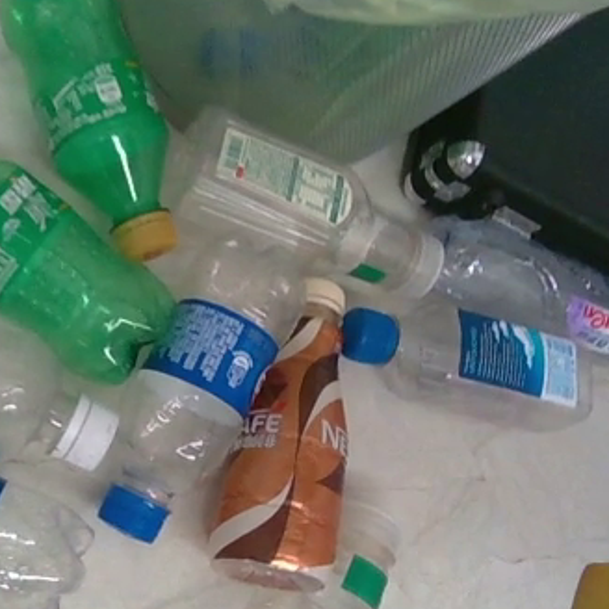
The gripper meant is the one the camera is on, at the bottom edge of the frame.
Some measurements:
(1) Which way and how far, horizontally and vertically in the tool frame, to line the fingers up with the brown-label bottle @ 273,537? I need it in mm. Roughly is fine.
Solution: It's 33 millimeters right and 154 millimeters down.
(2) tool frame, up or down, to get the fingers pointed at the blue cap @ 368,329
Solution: It's down.
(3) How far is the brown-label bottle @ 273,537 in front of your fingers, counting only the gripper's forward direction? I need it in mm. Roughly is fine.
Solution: Roughly 185 millimeters.
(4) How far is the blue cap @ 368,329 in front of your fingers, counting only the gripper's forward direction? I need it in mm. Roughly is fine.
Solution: Roughly 290 millimeters.
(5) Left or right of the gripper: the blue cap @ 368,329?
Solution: Should be right.
